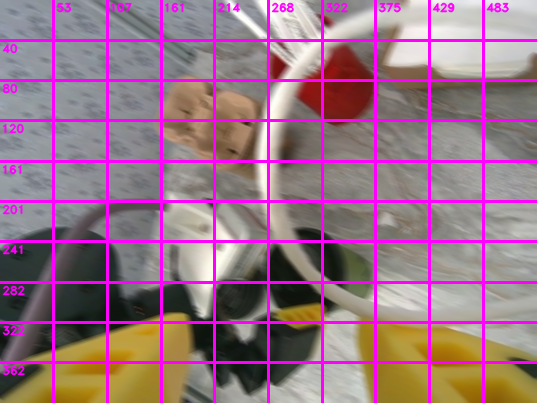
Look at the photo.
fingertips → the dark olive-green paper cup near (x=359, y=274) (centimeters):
27.1
